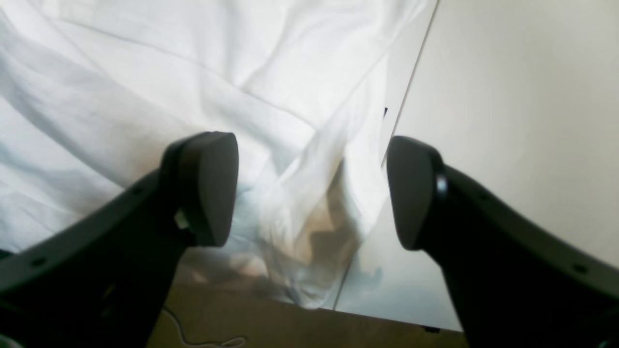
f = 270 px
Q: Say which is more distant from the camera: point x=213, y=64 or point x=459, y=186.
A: point x=213, y=64
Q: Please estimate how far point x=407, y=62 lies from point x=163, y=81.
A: 5.7 inches
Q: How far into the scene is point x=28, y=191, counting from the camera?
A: 5.8 inches
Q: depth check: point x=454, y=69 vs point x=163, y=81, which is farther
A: point x=454, y=69
